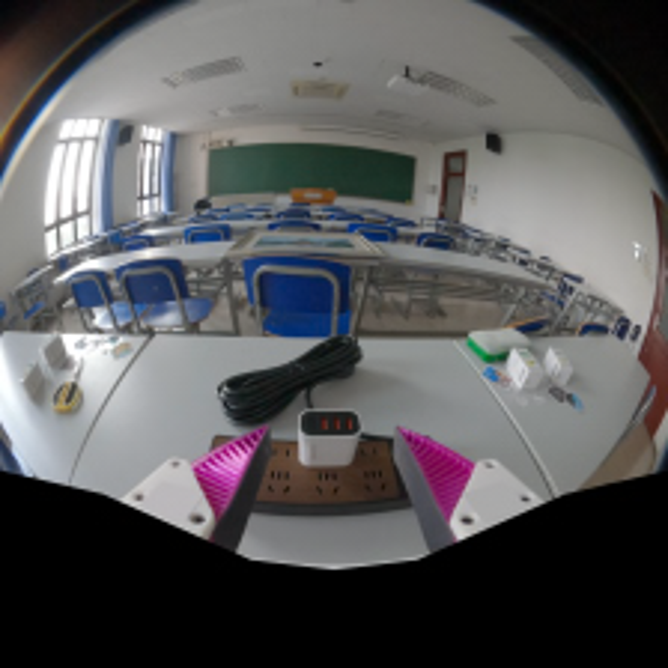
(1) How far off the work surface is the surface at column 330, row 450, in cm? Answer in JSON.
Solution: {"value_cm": 6}
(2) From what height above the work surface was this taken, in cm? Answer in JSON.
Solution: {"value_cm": 25}
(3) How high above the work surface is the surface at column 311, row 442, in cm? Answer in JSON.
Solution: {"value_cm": 8}
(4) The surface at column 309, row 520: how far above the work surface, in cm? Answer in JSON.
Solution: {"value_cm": 0}
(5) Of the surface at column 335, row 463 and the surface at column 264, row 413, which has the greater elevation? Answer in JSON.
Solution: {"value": "surface at column 335, row 463"}
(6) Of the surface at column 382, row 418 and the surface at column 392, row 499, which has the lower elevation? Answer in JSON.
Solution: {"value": "surface at column 382, row 418"}
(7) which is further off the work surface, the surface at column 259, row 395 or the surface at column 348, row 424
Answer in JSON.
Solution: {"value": "surface at column 348, row 424"}
